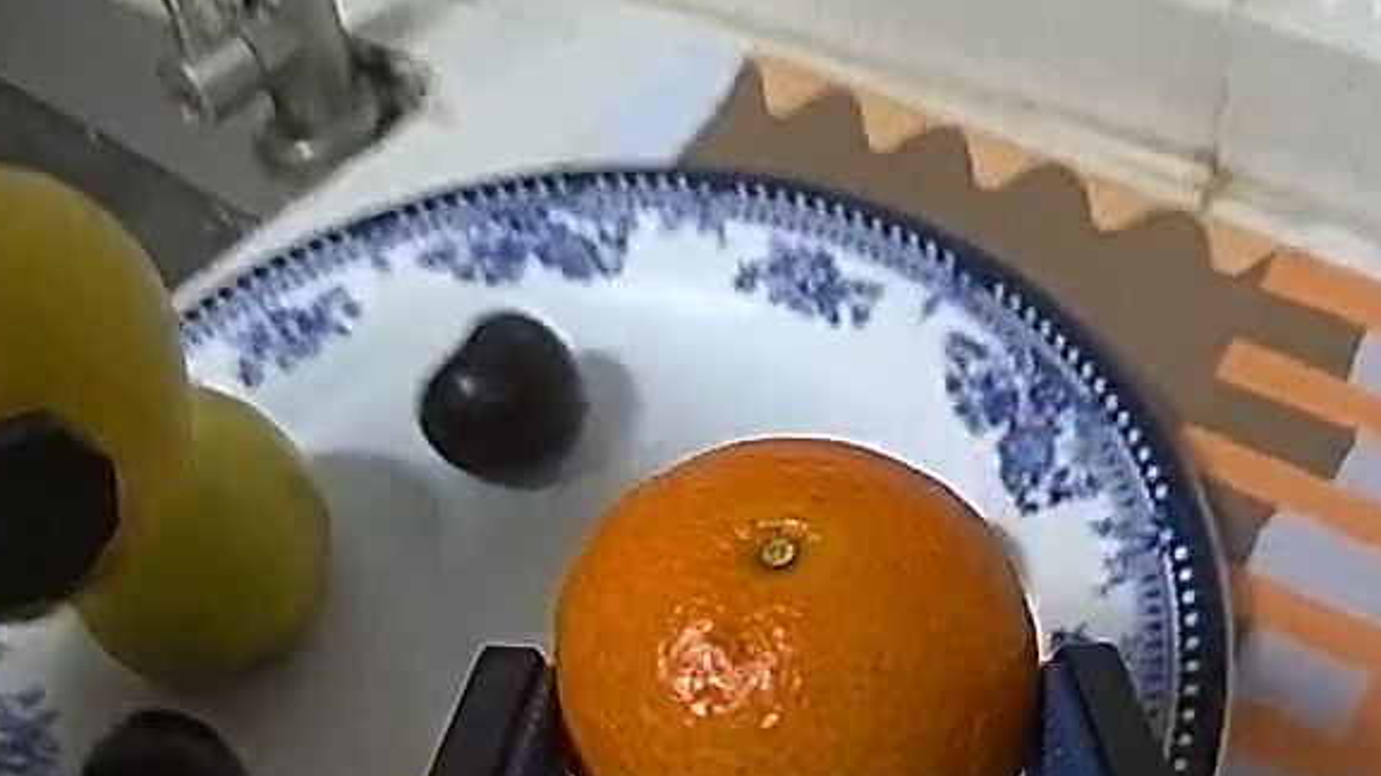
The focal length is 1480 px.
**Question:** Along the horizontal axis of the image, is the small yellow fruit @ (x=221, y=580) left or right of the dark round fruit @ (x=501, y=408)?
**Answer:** left

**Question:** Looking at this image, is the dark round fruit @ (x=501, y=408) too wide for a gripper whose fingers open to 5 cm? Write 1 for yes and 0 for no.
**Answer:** 0

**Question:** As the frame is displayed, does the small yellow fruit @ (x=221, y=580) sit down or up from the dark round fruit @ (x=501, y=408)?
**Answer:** down

